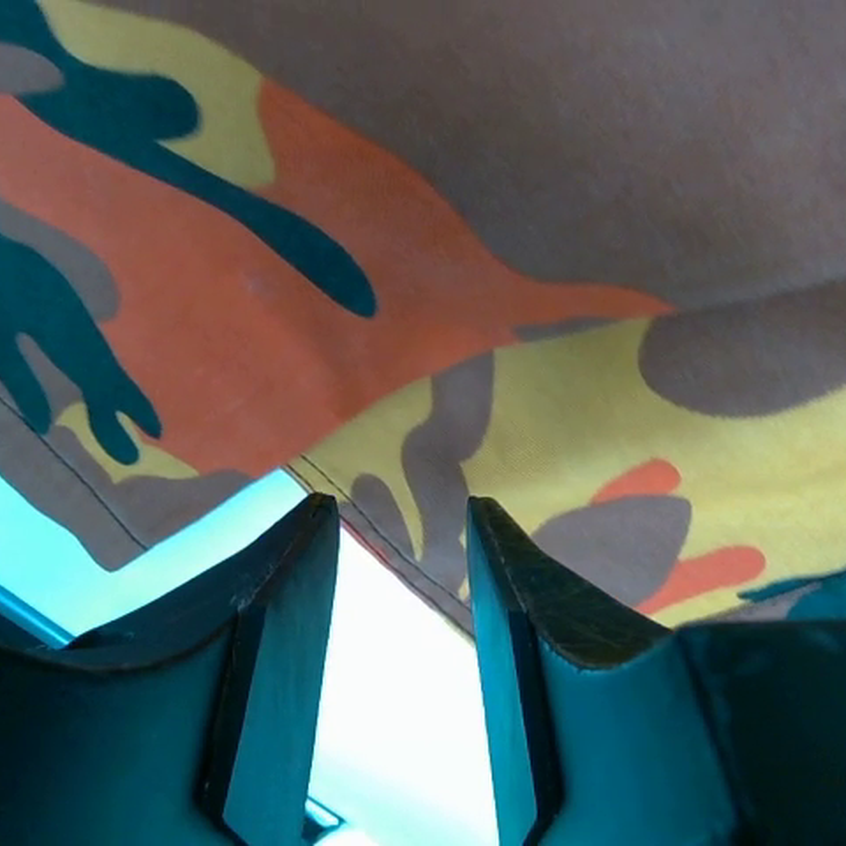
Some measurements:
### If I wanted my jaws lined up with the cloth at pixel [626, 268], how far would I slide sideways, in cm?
About 4.3 cm right.

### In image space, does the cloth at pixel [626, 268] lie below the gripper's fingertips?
No.

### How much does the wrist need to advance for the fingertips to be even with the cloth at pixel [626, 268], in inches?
The cloth at pixel [626, 268] is 0.8 in ahead.

